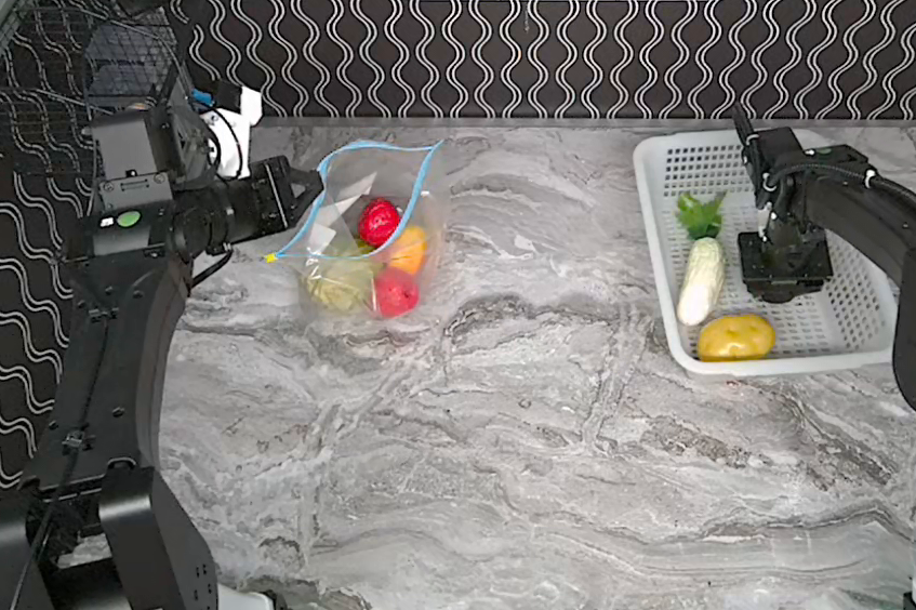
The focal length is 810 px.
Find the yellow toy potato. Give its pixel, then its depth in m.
(727, 339), 0.935 m
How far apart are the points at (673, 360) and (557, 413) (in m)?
0.159
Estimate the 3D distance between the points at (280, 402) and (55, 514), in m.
0.518
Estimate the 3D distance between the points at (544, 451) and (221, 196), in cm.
45.3
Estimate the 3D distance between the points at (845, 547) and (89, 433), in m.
0.734
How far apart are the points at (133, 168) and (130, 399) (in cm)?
21.6
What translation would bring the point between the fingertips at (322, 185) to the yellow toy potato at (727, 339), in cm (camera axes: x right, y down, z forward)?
43.7, 17.4, 11.7
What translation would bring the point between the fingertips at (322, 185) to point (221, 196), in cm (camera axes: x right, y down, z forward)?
-5.5, 1.3, -12.1
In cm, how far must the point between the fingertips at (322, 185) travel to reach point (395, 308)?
21.0
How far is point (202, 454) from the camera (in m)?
0.906
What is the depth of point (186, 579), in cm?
45.2
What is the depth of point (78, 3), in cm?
97.6
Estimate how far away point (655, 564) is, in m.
0.836
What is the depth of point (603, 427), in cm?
93.2
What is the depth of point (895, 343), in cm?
63.2
